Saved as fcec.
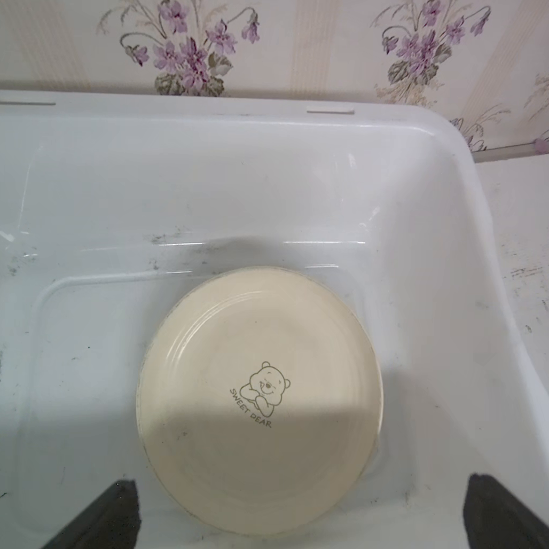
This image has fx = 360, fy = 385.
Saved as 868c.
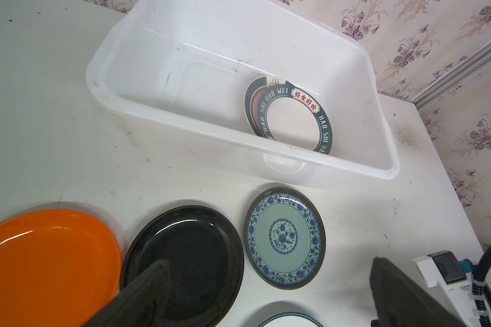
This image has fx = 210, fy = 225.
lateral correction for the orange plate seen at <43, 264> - Left
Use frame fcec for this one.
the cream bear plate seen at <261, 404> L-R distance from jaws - Left by 34 millimetres
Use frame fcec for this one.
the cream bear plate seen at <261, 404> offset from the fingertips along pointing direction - 142 millimetres
